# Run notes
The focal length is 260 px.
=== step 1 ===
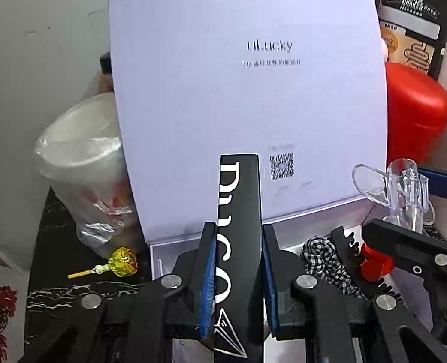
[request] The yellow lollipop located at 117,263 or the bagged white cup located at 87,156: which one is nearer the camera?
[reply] bagged white cup
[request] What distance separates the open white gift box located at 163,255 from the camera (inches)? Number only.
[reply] 8.0
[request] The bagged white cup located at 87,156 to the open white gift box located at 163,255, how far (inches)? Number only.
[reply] 3.8
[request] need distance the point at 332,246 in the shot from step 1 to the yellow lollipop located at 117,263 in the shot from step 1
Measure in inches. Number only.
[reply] 7.8
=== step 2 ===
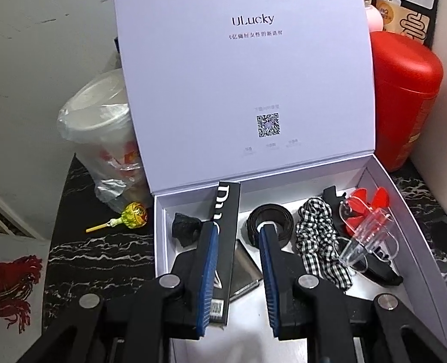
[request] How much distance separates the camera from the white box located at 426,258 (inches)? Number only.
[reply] 6.7
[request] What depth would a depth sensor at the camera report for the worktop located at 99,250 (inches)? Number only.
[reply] 10.5
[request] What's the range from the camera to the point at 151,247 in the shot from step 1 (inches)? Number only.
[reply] 7.7
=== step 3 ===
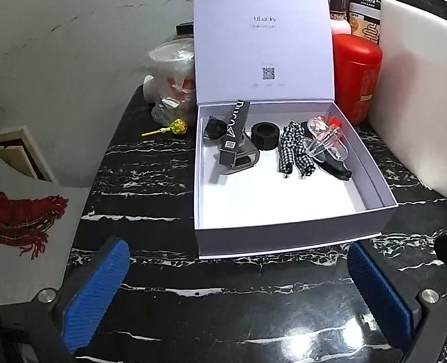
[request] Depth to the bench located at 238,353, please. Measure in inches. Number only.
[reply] 8.3
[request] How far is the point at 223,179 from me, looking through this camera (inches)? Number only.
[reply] 14.2
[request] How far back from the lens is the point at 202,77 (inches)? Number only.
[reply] 14.8
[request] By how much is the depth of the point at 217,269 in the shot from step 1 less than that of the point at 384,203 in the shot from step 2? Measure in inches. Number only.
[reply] 4.7
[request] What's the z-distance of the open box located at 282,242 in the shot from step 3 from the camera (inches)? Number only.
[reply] 10.7
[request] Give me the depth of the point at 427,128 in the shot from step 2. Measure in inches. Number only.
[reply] 9.7
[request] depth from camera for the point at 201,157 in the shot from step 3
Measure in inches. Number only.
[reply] 13.9
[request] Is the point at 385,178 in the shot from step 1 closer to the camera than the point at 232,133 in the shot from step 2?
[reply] Yes
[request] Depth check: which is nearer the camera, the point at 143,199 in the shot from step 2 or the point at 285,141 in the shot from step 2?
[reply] point at 285,141 in the shot from step 2
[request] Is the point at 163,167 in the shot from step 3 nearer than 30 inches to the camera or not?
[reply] Yes
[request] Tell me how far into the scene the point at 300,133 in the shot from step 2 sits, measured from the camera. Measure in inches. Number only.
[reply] 8.7
